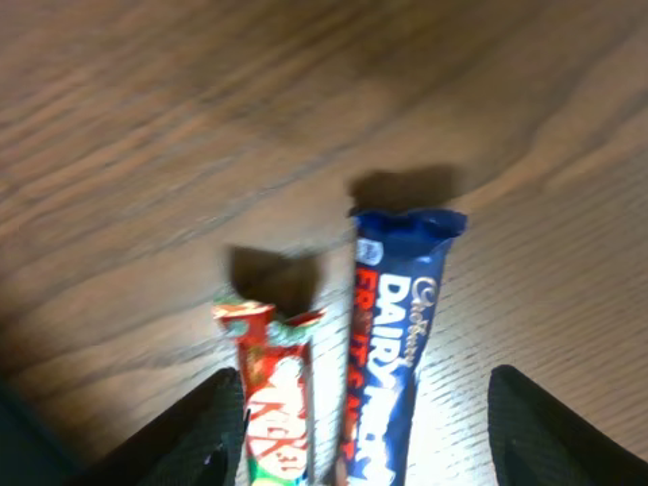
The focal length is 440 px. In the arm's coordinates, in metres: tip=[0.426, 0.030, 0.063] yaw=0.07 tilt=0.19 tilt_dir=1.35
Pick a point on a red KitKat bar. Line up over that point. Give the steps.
Red KitKat bar: at (276, 404)
Going straight down, the gripper lands at: (351, 298)
Offset right in the picture ≈ -0.027 m
Offset up in the picture ≈ -0.039 m
Picture right, in the arm's axes = (cos(yaw), sin(yaw)) = (cos(0.07), sin(0.07)) = (0.998, 0.070)
Picture up, in the arm's axes = (-sin(yaw), cos(yaw)) = (-0.070, 0.998)
Move = offset right × picture right + offset up × picture up = -0.027 × (0.998, 0.070) + (-0.039) × (-0.070, 0.998) = (-0.024, -0.041) m
Goal = tip + move = (0.426, 0.030) + (-0.024, -0.041) = (0.402, -0.011) m
Distance to move = √((-0.024)² + (-0.041)²) = 0.048 m
Already lined up (within 0.02 m)? 0.048 ≥ 0.02, so no
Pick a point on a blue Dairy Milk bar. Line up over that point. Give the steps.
Blue Dairy Milk bar: at (392, 324)
Going straight down, the gripper lands at: (351, 298)
Offset right in the picture ≈ 0.014 m
Offset up in the picture ≈ -0.008 m
Picture right, in the arm's axes = (cos(yaw), sin(yaw)) = (cos(0.07), sin(0.07)) = (0.998, 0.070)
Picture up, in the arm's axes = (-sin(yaw), cos(yaw)) = (-0.070, 0.998)
Move = offset right × picture right + offset up × picture up = 0.014 × (0.998, 0.070) + (-0.008) × (-0.070, 0.998) = (0.015, -0.007) m
Goal = tip + move = (0.426, 0.030) + (0.015, -0.007) = (0.441, 0.023) m
Distance to move = √(0.015² + (-0.007)²) = 0.017 m
Already lined up (within 0.02 m)? 0.017 < 0.02, so yes
